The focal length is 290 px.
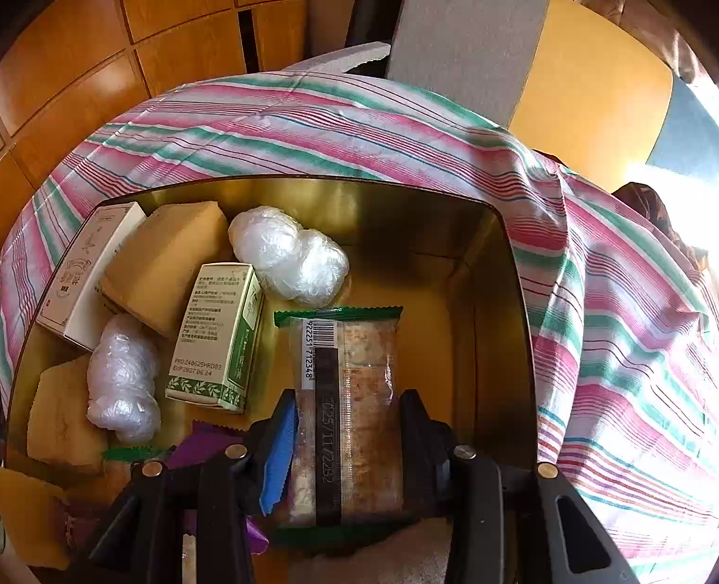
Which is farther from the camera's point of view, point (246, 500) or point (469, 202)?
point (469, 202)

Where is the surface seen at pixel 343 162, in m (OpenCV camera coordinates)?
(-0.013, -0.112, 0.231)

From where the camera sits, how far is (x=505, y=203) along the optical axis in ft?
0.68

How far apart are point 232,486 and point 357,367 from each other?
66 mm

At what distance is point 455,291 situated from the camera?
6.49 inches

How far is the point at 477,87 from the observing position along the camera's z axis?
0.57m

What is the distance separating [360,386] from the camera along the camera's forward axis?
107 mm

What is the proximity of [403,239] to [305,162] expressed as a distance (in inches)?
4.98

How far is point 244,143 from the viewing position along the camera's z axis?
252 mm

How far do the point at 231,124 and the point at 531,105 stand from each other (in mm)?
699

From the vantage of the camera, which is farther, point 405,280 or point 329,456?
point 405,280

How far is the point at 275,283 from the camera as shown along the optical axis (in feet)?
0.48

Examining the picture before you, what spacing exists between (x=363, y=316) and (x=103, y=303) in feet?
0.51

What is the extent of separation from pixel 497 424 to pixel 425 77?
85.2 centimetres

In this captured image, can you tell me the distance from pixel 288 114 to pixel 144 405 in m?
0.31

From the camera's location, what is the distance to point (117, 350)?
0.345 ft

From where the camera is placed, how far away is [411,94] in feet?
0.94

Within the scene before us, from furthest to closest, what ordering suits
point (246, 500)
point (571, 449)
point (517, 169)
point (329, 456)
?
point (517, 169), point (571, 449), point (329, 456), point (246, 500)

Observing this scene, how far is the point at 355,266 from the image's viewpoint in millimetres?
173

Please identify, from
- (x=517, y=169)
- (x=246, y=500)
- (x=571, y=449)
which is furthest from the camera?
(x=517, y=169)

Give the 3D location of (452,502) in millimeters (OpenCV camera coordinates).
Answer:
(26, 55, 59)

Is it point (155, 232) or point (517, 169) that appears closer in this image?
point (155, 232)

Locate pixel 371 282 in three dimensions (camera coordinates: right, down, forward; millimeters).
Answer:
(7, -5, 168)
